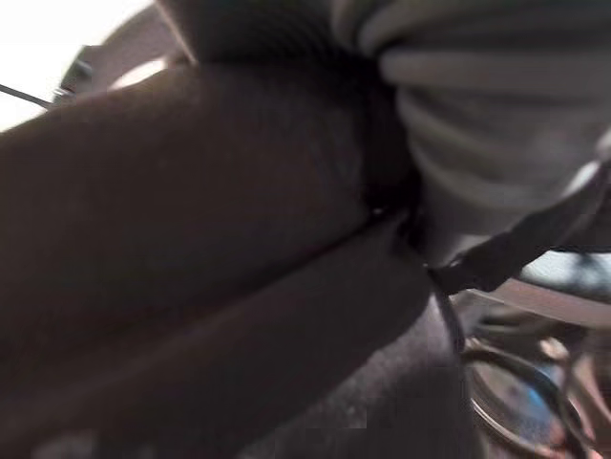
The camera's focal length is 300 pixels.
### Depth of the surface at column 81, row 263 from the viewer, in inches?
2.1 inches

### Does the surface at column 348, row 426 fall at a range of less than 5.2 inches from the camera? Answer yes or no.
yes

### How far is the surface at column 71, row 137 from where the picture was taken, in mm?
55 millimeters

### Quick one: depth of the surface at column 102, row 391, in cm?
5.1 centimeters

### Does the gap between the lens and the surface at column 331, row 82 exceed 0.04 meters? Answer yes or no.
yes

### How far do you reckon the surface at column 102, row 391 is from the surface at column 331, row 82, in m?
0.073 meters

